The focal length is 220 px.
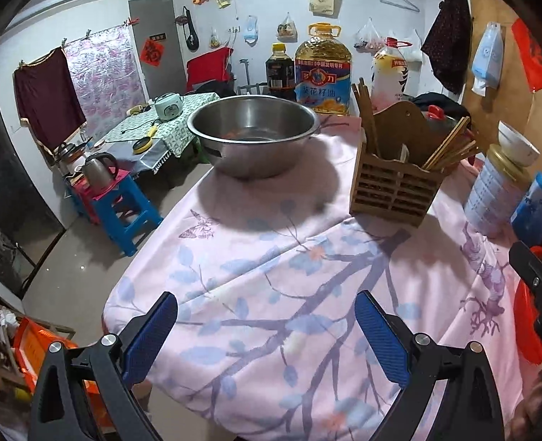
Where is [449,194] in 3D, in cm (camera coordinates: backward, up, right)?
(-39.7, 6.8, 42.7)

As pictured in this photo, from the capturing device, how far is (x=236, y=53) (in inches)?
86.65

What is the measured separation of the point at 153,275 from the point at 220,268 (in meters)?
0.109

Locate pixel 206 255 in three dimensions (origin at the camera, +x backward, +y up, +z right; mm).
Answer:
(-329, -53, -99)

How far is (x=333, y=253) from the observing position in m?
0.320

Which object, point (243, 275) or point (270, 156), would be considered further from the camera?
point (270, 156)

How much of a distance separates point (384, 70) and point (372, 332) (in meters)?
0.610

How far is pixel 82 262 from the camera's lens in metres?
1.250

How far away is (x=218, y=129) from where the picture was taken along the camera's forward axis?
0.501m

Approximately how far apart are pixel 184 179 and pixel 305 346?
182.6 cm

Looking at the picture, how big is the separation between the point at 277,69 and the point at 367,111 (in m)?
0.313

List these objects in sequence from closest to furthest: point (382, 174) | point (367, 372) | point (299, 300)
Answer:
1. point (367, 372)
2. point (299, 300)
3. point (382, 174)

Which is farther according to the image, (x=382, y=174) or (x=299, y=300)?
(x=382, y=174)

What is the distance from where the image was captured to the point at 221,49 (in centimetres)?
212.5

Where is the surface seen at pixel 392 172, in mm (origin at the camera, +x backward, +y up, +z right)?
(-293, 73, 183)

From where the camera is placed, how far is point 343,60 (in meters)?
0.463

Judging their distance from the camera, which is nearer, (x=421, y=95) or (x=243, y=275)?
(x=243, y=275)

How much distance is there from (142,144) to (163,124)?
301mm

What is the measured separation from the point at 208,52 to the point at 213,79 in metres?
0.481

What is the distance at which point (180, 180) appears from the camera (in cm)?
177.9

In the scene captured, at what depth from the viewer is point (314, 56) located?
0.473 metres

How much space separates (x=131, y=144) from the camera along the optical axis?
1.378 metres

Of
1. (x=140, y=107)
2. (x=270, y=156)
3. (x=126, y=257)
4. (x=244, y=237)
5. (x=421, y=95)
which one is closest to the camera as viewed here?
(x=244, y=237)
